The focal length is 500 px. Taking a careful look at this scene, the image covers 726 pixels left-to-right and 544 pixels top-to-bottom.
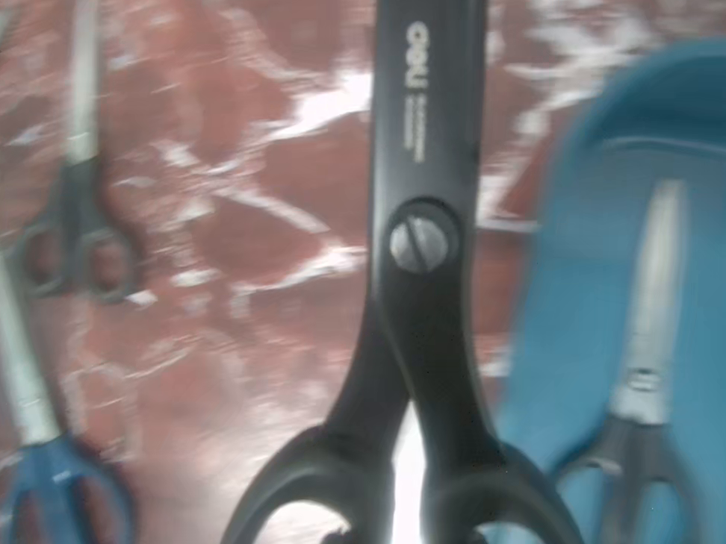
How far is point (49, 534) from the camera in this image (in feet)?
0.86

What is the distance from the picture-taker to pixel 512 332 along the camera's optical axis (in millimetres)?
225

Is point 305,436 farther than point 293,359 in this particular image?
No

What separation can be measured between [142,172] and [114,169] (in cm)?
1.4

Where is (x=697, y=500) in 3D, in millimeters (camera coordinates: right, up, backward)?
(146, -93, -209)

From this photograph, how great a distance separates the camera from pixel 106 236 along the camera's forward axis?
0.848 ft

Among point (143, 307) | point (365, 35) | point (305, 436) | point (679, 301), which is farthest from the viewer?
point (143, 307)

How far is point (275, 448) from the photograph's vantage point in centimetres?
24.9

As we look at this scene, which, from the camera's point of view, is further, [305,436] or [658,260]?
[658,260]

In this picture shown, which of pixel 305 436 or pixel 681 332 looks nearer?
pixel 305 436

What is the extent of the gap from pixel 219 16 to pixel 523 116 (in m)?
0.15

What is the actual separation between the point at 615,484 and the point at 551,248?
0.10 m

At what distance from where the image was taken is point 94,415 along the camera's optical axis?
26.5 centimetres

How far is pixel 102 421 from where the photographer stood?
265 millimetres

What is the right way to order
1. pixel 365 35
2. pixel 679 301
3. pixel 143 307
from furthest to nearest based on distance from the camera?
pixel 143 307 → pixel 365 35 → pixel 679 301

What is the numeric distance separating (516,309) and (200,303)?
151 millimetres

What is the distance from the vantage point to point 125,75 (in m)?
0.25

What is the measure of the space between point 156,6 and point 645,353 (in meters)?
0.27

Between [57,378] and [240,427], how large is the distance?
9.8cm

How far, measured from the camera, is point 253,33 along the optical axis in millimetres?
241

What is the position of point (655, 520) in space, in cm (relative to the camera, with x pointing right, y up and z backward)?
(13.1, -10.3, -21.5)

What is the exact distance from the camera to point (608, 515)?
8.41 inches

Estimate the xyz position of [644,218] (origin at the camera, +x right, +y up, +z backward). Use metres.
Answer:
(0.122, 0.022, -0.209)
